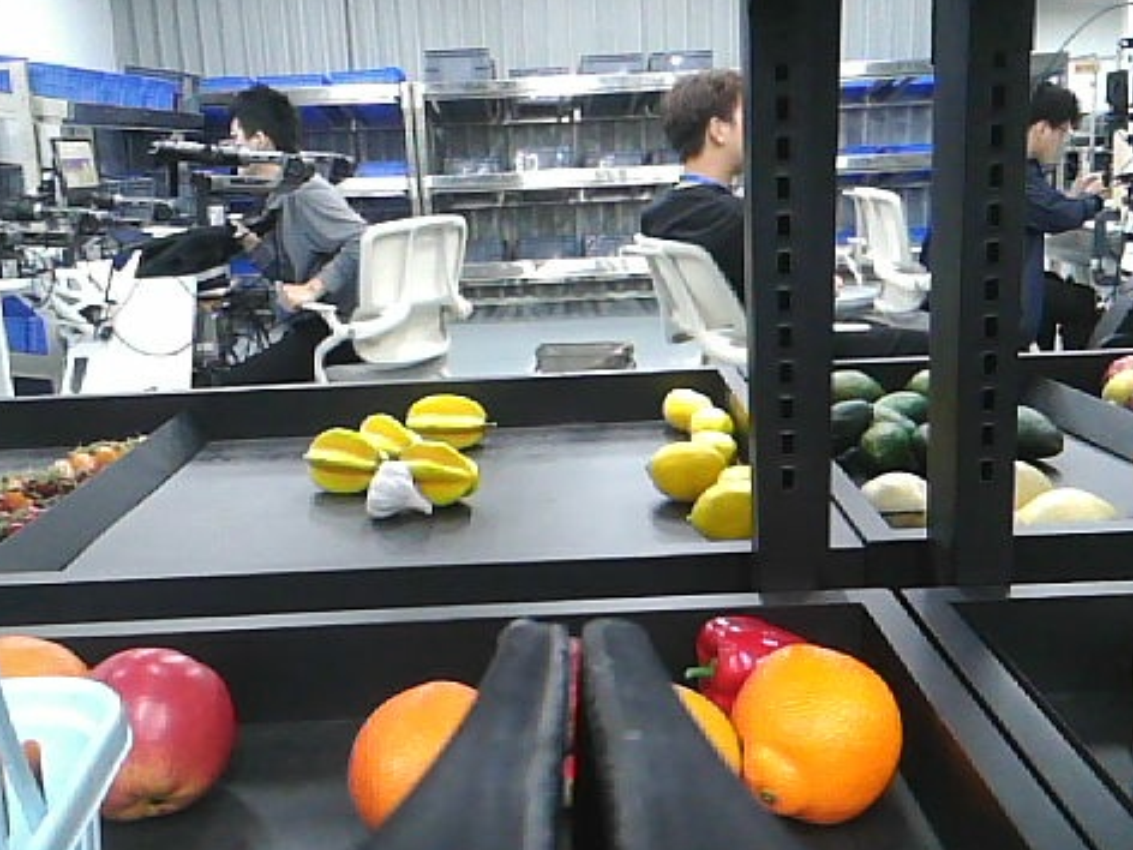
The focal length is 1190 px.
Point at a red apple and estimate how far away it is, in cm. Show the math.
Pixel: (178, 702)
Endpoints: (160, 649), (172, 812)
Apparent size = √((172 − 160)² + (812 − 649)²) = 163 px
Actual size ≈ 9.4 cm
Distance from the camera = focal length × actual size ÷ apparent size = 1190 × 9.4 ÷ 163 = 68.6 cm
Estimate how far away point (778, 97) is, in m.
0.769
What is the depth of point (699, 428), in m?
1.410
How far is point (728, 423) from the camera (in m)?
1.420
